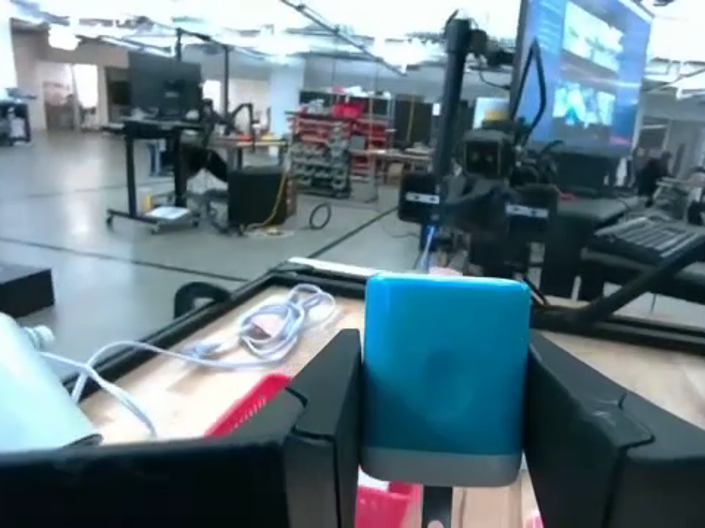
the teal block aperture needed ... 29mm
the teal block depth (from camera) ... 86mm
